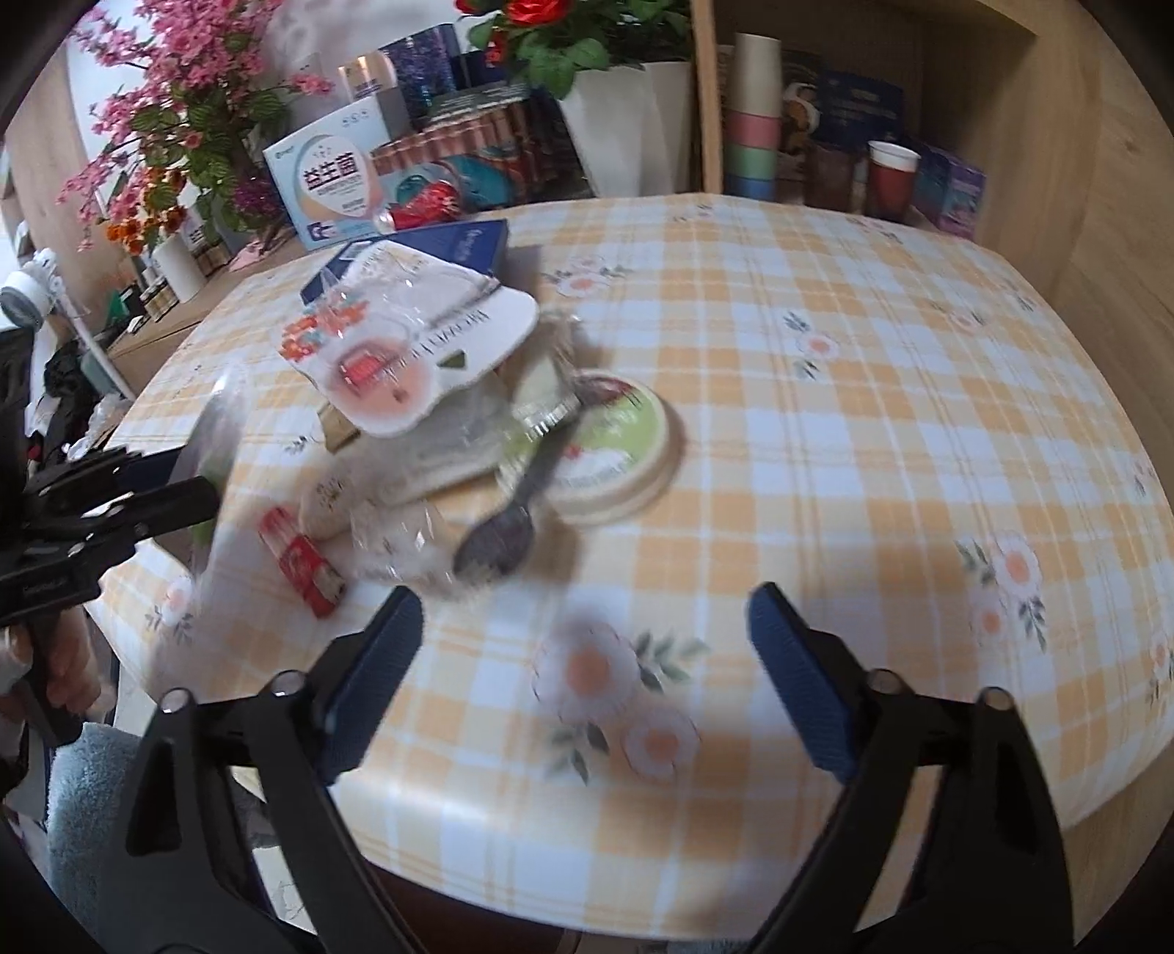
Would a ruler show the round lid as wider than 9 centimetres? Reply YES or NO.

NO

the depth at the yellow checked cloth? Tell me briefly.

It's 19.5 centimetres away.

please estimate depth for the round lid
Tell me briefly.

Depth: 19.1 centimetres.

